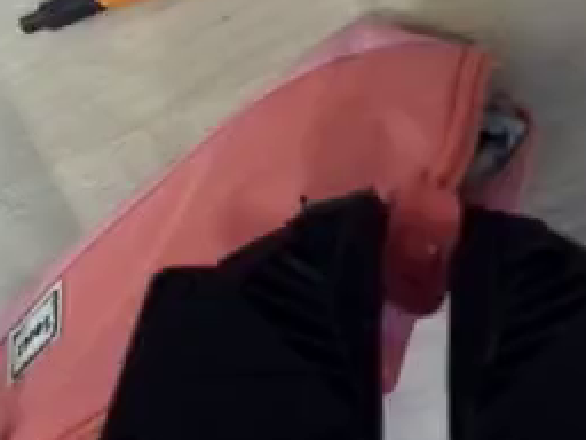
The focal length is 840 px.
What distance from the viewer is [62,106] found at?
313mm

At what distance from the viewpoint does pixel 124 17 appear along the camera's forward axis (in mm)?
291

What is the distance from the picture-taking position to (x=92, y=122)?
0.311 metres

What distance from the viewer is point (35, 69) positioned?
311mm

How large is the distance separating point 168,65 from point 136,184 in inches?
1.90

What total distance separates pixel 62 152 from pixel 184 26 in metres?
0.072

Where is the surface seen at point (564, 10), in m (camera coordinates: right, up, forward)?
(0.081, 0.063, 0.240)

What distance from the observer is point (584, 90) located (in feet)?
0.808

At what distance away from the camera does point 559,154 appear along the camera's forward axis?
0.842 feet

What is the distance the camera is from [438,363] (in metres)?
0.301

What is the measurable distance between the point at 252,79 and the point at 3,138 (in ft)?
0.342

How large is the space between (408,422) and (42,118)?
0.175 meters

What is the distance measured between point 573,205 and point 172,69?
0.142 m

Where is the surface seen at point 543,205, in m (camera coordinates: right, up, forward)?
(0.081, 0.005, 0.265)

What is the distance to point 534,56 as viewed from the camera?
0.248 metres

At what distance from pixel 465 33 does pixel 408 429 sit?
0.151m

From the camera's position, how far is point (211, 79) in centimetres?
28.9

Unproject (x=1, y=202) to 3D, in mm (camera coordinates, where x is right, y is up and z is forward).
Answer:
(-110, 7, 340)
